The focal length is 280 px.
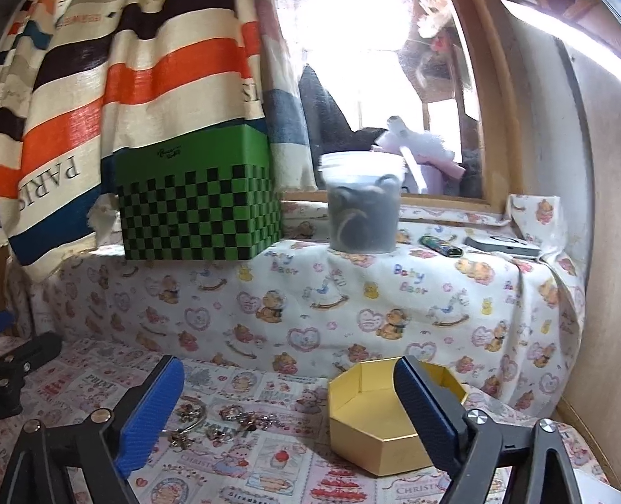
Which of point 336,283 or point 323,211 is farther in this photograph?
point 323,211

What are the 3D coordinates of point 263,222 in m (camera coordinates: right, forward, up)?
(-0.050, 0.297, 0.032)

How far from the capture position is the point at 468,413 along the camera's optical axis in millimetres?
65

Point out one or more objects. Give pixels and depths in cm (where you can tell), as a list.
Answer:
- open yellow octagonal box (376,421): 21.6 cm
- bangle (194,412)
- wooden wall (608,269)
- lidded plastic tub (362,201): 27.4 cm

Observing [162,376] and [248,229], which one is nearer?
[162,376]

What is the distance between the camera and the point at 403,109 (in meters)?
0.49

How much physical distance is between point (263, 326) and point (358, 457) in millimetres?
175

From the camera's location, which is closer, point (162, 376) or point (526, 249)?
point (162, 376)

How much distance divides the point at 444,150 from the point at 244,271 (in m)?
0.38

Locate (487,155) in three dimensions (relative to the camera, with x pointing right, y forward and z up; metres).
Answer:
(0.294, 0.376, 0.166)

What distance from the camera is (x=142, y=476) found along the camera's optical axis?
133 millimetres

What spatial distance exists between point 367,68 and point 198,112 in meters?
0.37

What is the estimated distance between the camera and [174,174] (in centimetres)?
25.4

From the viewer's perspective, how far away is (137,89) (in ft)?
1.06

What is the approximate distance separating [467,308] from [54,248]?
583 millimetres

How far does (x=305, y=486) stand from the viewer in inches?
5.85

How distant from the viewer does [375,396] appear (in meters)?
0.26

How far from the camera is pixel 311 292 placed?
28.3 cm
